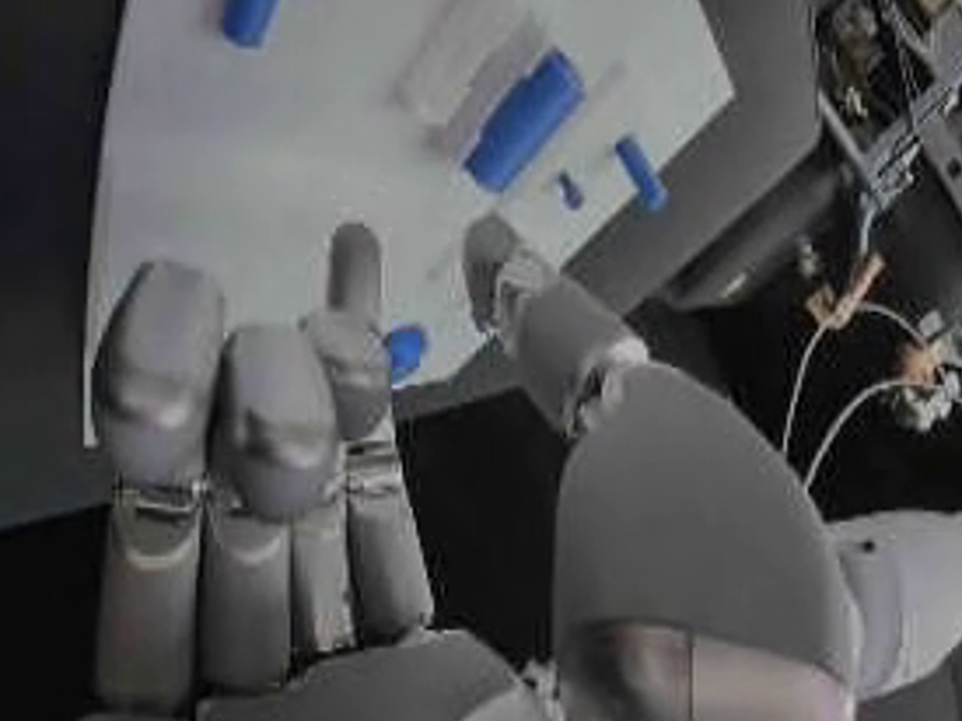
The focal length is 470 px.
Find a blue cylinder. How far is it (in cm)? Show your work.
Pixel: (533, 113)
Edges: (476, 180), (569, 66)
Span in the image = √((569 − 476)² + (180 − 66)²) = 147 px
Real span ≈ 6.1 cm
Depth = focal length × real span ÷ span in the image = 470 × 6.1 ÷ 147 = 19.5 cm
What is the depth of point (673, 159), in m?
0.355
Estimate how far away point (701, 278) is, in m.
1.392
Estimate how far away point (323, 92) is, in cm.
17.1
